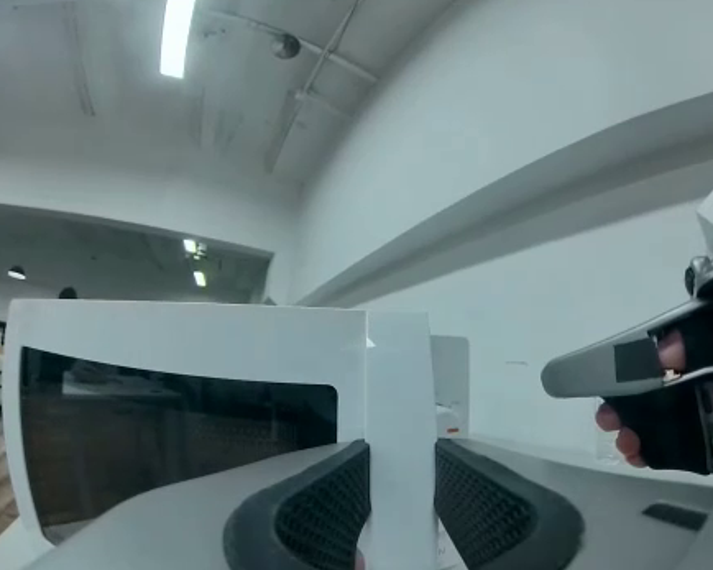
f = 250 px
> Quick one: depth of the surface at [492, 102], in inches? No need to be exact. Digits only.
27
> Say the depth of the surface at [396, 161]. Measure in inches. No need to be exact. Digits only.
46
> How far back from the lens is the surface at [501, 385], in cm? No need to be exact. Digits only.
61
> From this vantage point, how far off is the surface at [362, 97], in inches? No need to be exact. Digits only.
75
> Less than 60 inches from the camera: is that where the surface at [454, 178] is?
yep
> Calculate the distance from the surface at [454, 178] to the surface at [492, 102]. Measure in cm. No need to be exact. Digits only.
31
